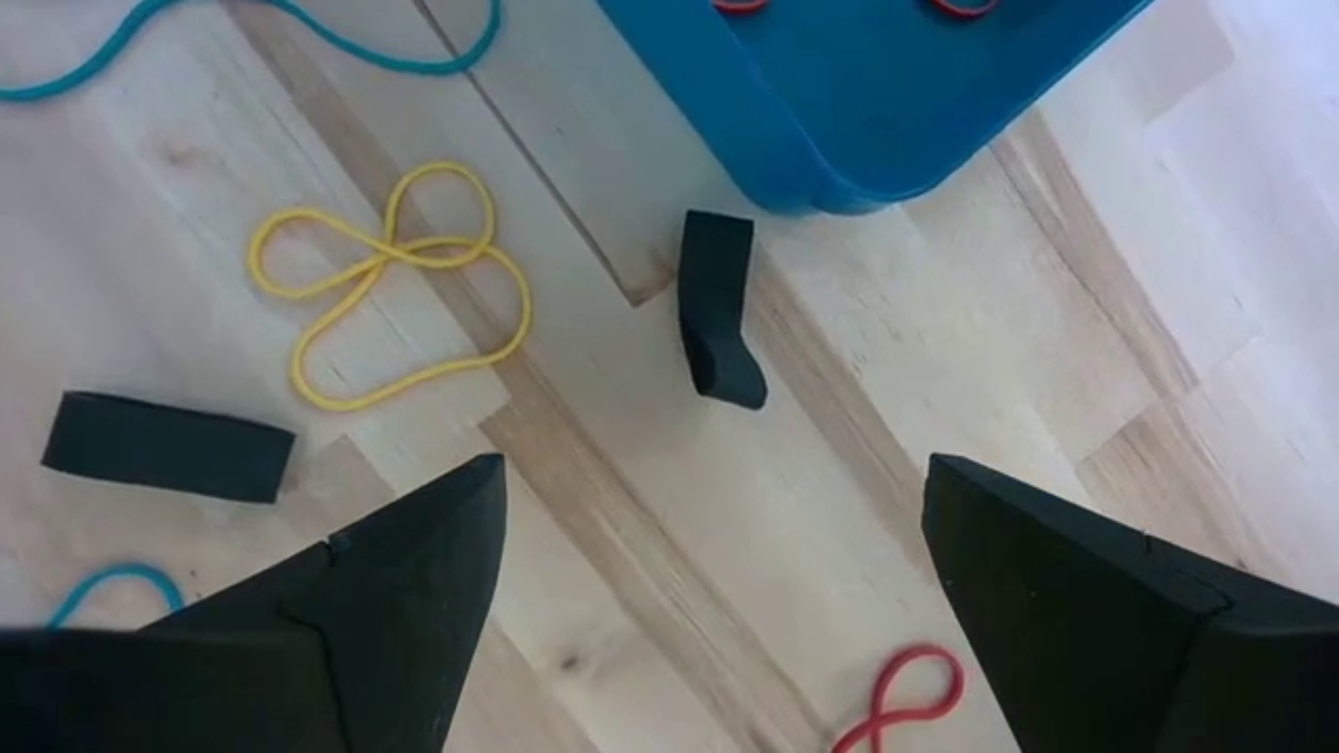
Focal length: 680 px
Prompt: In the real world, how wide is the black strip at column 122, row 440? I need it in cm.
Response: The estimated width of the black strip at column 122, row 440 is 2.0 centimetres.

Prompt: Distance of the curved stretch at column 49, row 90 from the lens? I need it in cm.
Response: The curved stretch at column 49, row 90 has a depth from the camera of 18.0 centimetres.

